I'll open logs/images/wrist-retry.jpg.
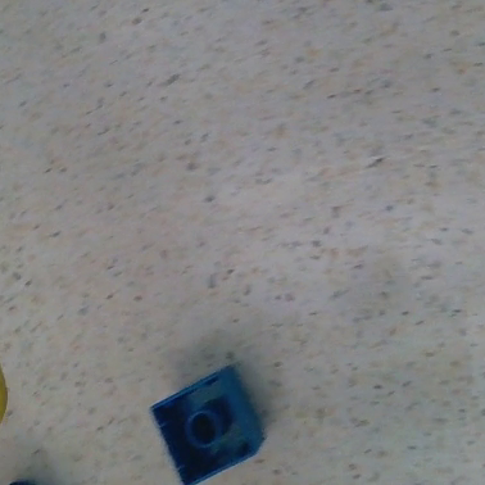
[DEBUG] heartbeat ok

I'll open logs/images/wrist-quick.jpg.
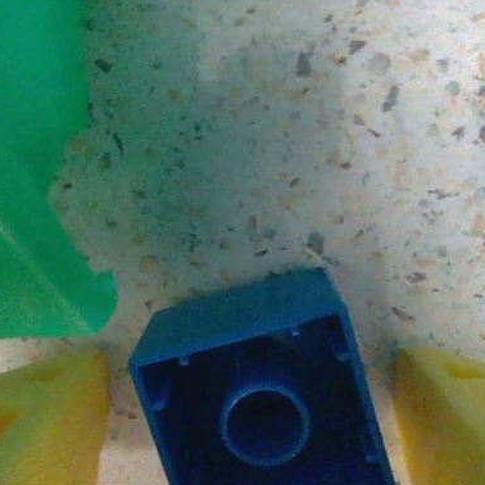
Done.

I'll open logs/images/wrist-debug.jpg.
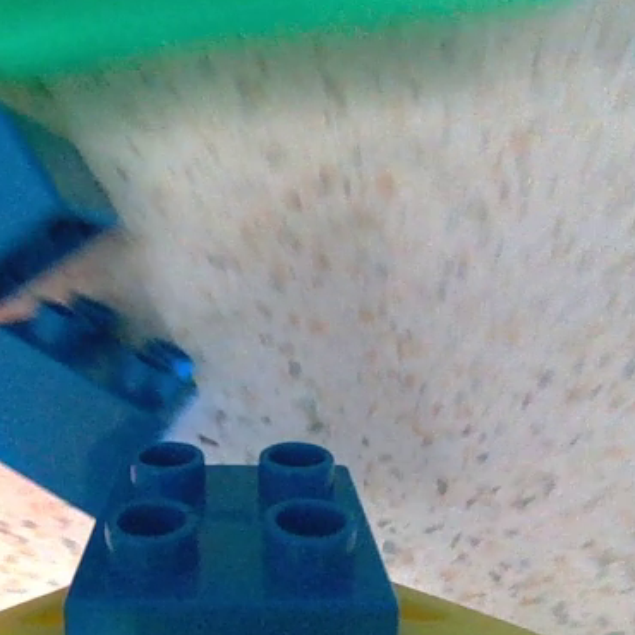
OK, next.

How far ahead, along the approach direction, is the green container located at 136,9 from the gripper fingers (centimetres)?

Around 3.1 centimetres.

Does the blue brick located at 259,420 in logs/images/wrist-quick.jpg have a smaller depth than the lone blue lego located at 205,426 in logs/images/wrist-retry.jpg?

Yes.

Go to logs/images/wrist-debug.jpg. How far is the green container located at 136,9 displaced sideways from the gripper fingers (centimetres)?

1.3 centimetres to the left.

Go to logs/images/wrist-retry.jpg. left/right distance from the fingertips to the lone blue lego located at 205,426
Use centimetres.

1.6 centimetres to the left.

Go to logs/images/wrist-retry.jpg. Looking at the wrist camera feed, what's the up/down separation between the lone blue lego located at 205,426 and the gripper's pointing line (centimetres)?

9.4 centimetres down.

